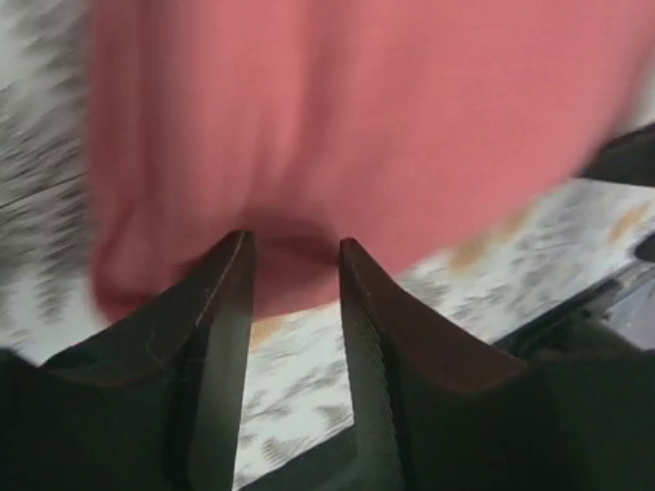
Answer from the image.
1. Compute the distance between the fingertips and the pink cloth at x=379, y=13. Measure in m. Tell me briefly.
Straight-line range from the fingertips to the pink cloth: 0.07m.
